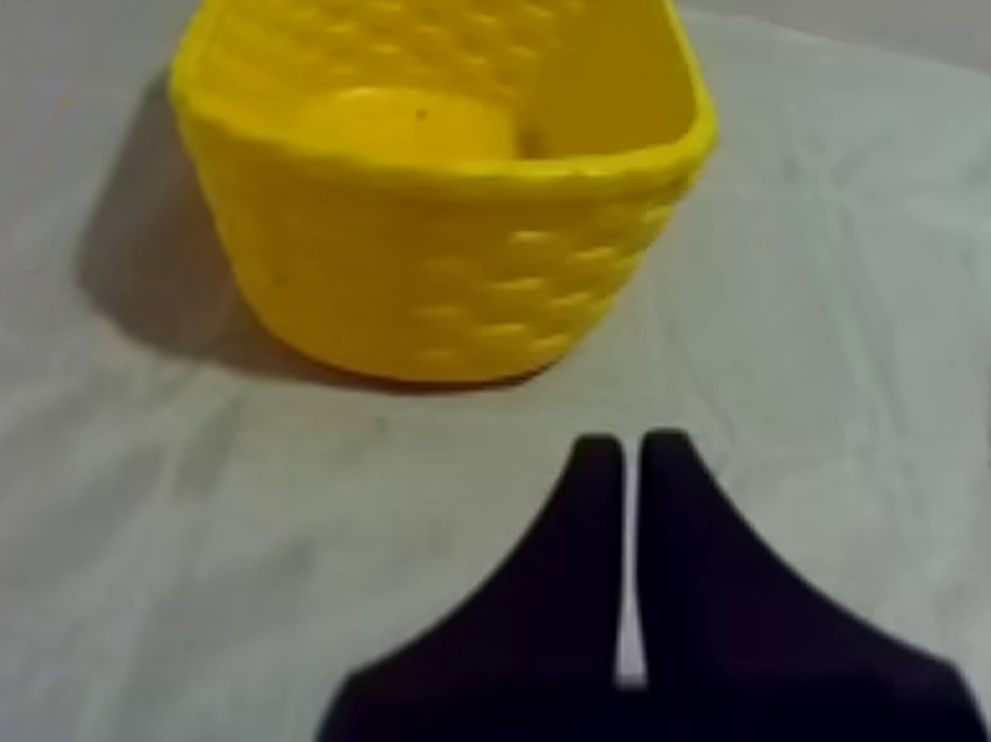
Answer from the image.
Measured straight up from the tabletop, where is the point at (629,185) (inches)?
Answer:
4.2
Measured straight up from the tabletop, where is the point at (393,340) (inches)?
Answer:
1.2
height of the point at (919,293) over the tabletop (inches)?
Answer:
0.0
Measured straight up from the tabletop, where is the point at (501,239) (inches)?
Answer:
3.4
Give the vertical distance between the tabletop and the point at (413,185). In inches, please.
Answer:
4.2
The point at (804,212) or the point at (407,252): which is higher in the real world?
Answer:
point at (407,252)
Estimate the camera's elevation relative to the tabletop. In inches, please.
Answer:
11.2
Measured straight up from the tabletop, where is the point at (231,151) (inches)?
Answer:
4.0
